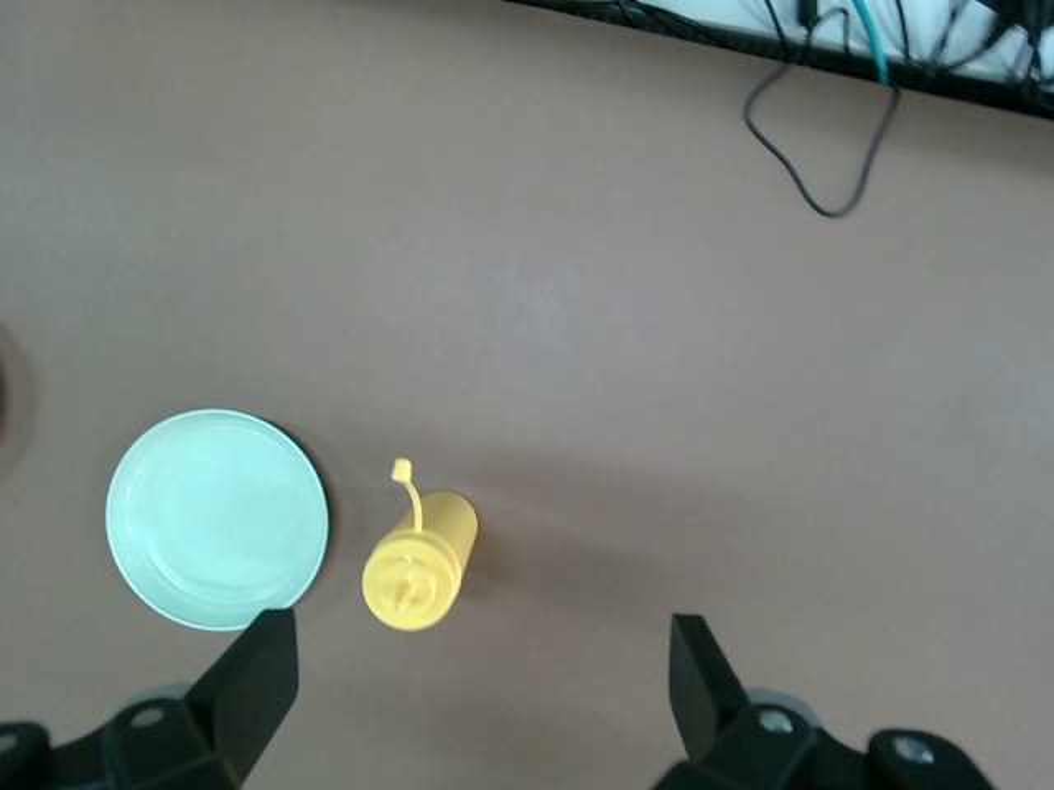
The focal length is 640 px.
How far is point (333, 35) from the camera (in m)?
0.565
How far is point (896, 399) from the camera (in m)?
0.568
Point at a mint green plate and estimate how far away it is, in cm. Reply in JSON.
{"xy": [218, 519], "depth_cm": 57.9}
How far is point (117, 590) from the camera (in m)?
0.591
